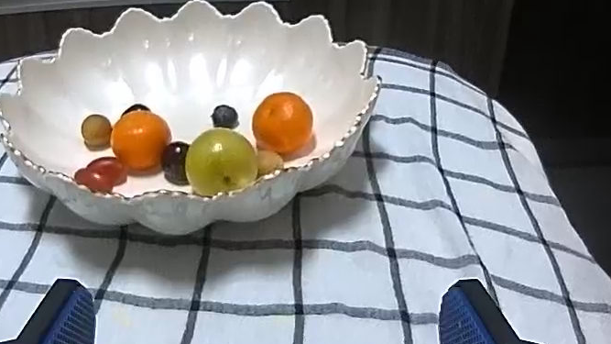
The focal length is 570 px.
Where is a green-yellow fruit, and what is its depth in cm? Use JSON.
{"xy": [220, 158], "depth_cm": 35.7}
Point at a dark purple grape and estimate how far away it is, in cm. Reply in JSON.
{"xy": [174, 158], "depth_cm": 38.9}
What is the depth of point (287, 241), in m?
0.352
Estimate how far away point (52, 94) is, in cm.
44.4
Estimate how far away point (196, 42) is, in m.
0.514
